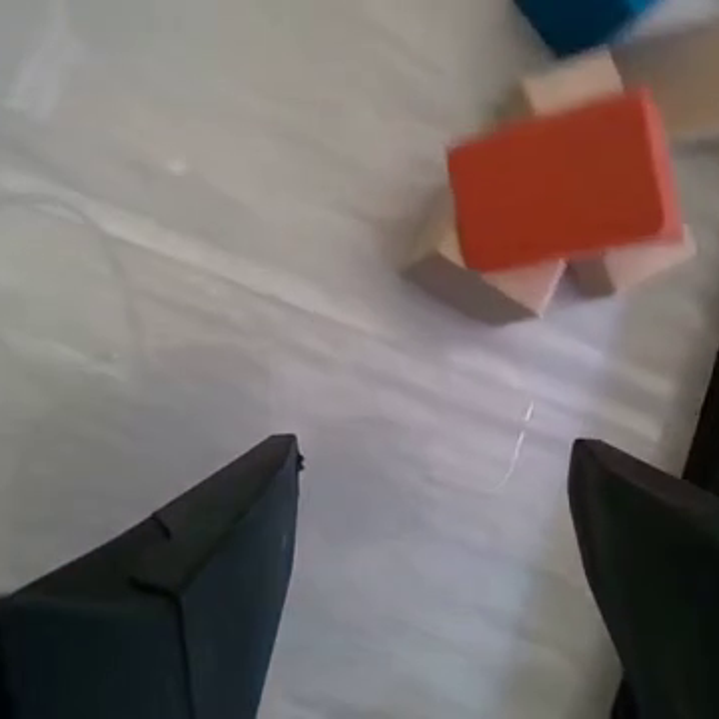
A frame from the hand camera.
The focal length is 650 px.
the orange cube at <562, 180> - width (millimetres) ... 31
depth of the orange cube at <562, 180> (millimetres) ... 142
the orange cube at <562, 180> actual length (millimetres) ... 46
